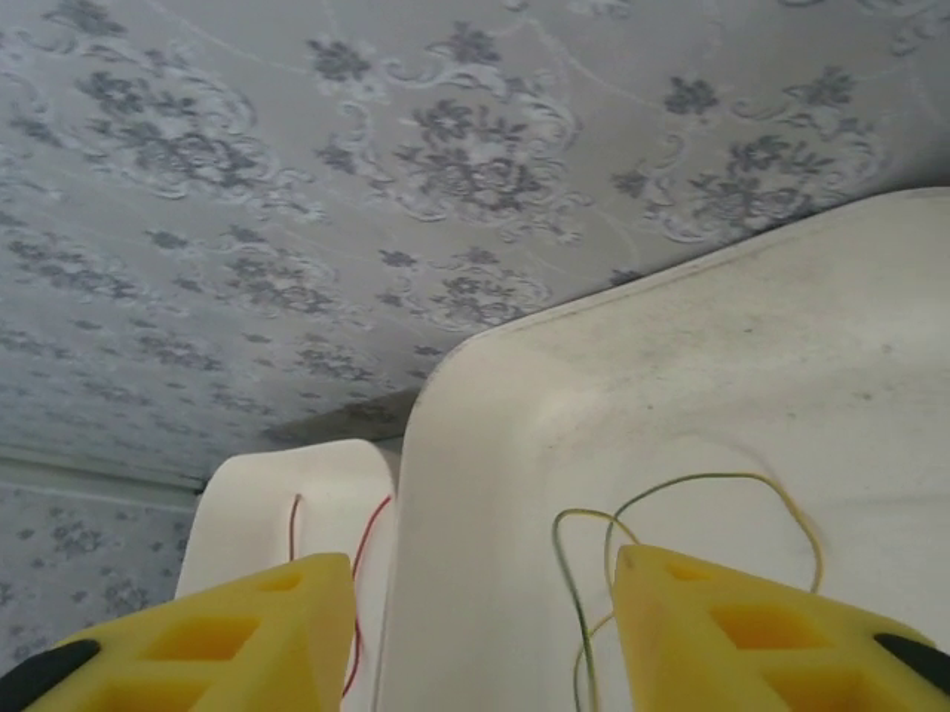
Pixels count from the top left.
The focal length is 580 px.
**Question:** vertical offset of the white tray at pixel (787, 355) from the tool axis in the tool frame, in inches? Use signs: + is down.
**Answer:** 1.1

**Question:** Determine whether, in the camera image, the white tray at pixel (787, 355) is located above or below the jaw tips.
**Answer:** above

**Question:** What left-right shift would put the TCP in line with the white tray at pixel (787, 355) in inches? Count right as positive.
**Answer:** 5.0

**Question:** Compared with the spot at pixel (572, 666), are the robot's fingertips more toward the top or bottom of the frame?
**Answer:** top

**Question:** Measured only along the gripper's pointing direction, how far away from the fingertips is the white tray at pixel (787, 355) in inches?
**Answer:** 5.7

